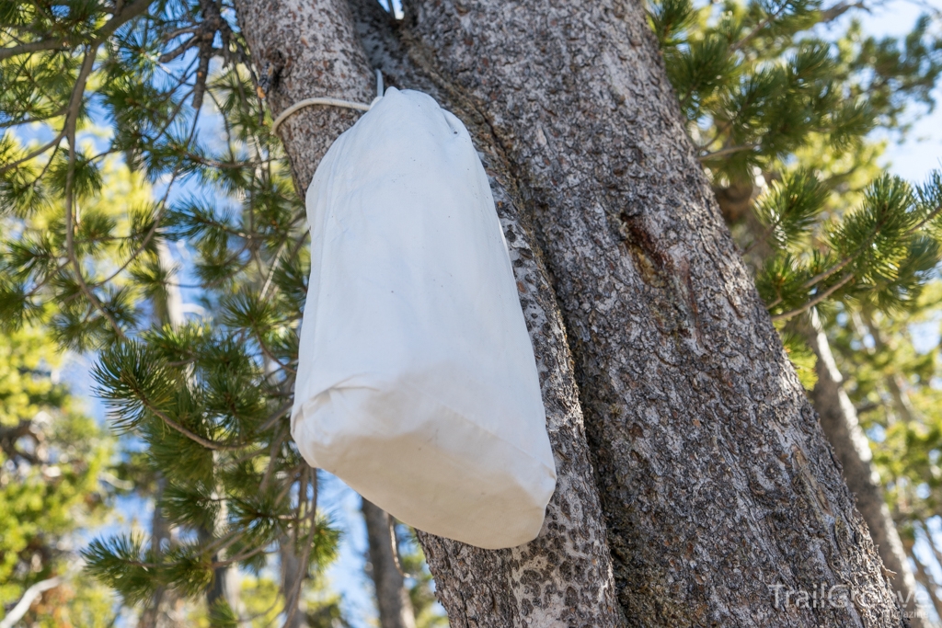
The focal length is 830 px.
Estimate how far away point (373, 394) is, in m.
0.58
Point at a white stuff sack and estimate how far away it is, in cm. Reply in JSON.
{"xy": [419, 332], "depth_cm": 61.1}
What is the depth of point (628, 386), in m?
0.78
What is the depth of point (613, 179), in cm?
86.3
